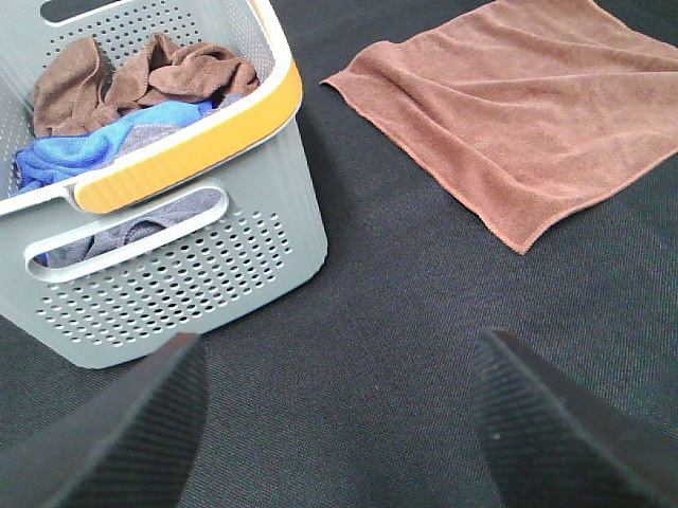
sideways move to the grey basket seen at column 191, row 266 ... left 9.7 cm
gripper advance to level with the grey basket seen at column 191, row 266 ... 22.9 cm
